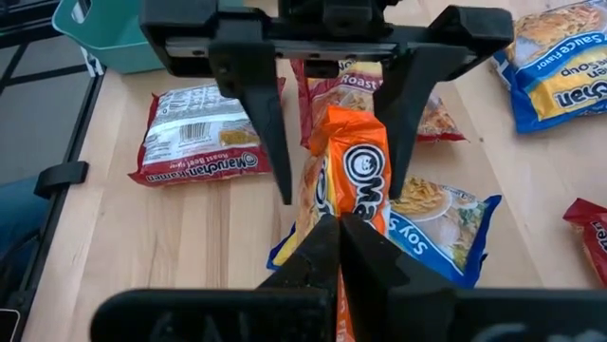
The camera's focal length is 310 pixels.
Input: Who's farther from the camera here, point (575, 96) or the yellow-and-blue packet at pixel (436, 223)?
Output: point (575, 96)
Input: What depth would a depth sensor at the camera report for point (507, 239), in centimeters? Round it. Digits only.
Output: 23
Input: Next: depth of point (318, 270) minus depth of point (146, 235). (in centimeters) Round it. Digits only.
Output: -22
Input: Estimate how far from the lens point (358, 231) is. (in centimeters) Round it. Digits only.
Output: 9
